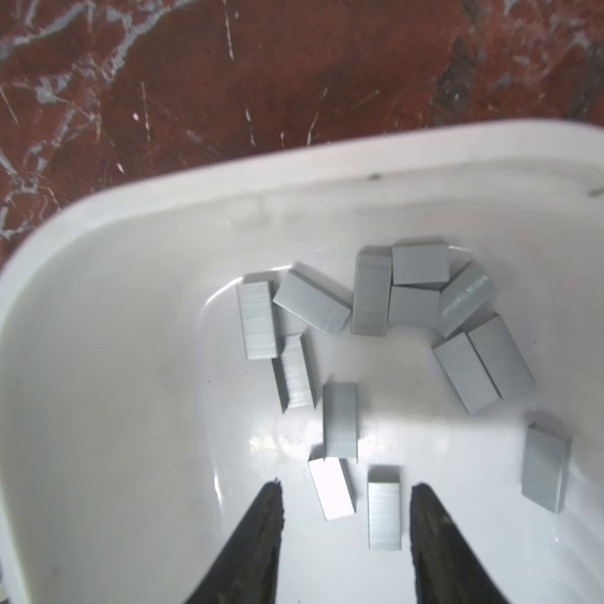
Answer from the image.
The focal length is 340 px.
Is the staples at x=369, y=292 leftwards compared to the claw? no
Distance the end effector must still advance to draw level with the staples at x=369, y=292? 4.8 cm
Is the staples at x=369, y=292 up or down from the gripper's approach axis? up
